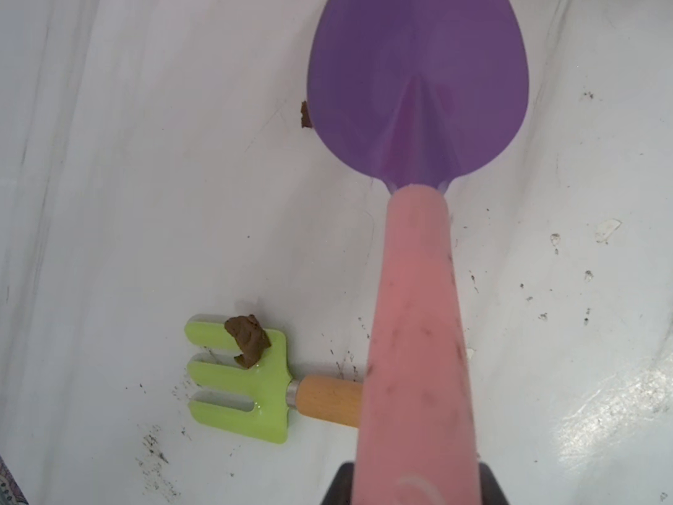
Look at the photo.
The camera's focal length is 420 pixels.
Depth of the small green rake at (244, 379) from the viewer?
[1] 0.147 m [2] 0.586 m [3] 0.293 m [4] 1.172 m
3
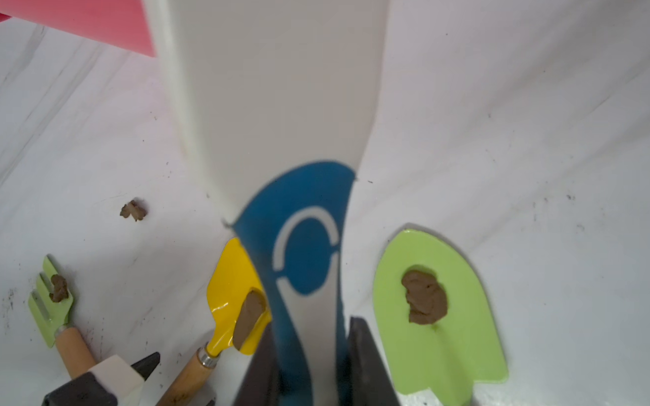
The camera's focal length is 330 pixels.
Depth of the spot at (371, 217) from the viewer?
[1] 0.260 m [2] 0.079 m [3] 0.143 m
1
